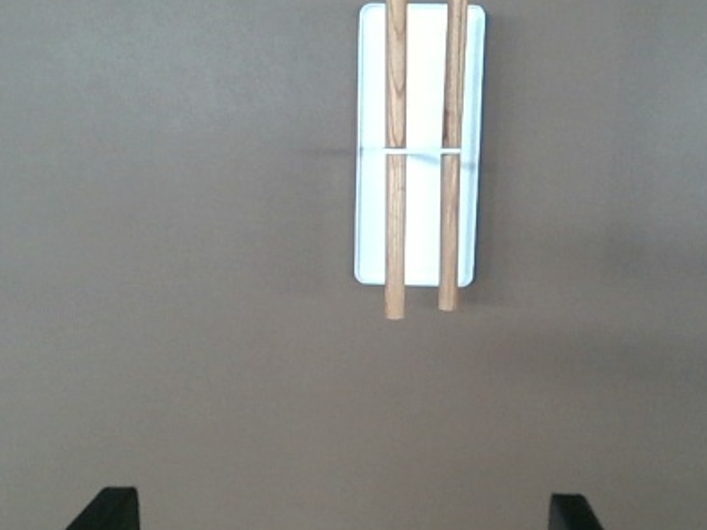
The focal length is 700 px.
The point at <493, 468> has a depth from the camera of 65.1 centimeters.
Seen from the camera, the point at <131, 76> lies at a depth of 62.2 centimeters.
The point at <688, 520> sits 64.2 centimeters from the camera.
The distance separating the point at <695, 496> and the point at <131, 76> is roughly 64.8 centimeters.
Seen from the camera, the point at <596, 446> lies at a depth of 63.8 centimeters.
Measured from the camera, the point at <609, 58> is 58.2 centimeters away.
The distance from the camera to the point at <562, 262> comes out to 61.4 centimeters.
